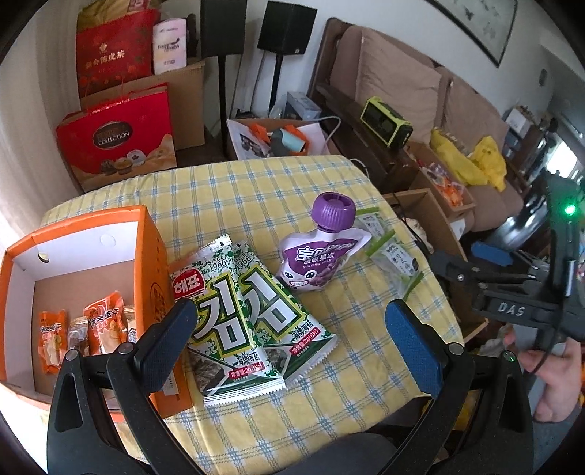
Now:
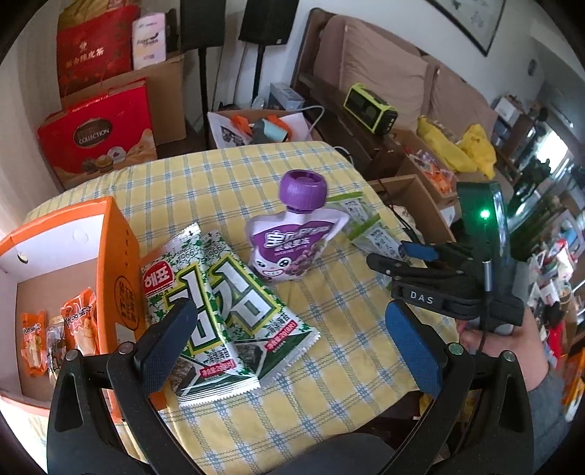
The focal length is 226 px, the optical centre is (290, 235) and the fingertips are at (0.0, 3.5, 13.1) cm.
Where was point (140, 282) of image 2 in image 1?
[170, 287]
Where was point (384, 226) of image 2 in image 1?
[399, 241]
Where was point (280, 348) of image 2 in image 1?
[303, 352]
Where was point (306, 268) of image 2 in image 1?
[328, 280]
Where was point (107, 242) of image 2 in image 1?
[143, 250]
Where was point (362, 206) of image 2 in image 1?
[378, 221]
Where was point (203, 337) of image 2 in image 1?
[233, 342]
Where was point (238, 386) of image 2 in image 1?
[264, 387]
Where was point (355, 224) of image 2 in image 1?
[373, 239]
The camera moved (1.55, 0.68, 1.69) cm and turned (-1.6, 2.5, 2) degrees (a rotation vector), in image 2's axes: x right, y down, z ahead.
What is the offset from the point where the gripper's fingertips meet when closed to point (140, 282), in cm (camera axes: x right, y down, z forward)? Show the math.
Same point in image 1: (170, 287)
Lens distortion: too large to triangulate
Estimated depth ≈ 17.7 cm
Right of the camera ≈ -14.2 cm
Down from the camera ≈ 4.5 cm
From the fingertips = (right, down, depth) - fingertips = (-14.2, 4.5, 17.7) - (0.0, 3.5, 13.1) = (-14.2, 1.0, 4.6) cm
Between the fingers? no
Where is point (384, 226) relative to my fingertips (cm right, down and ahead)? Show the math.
Same point in image 1: (399, 241)
Lens distortion: small
Corrected for the turn = (399, 241) rotated by (1.6, -2.5, -2) degrees = (387, 231)
Shift in y = 231 - 226 = 5 px, too small to triangulate
Estimated depth ≈ 26.6 cm
Right of the camera ≈ 11.8 cm
Down from the camera ≈ -1.1 cm
From the fingertips = (right, down, depth) - fingertips = (11.8, -1.1, 26.6) - (0.0, 3.5, 13.1) = (11.8, -4.6, 13.5) cm
Between the fingers? no
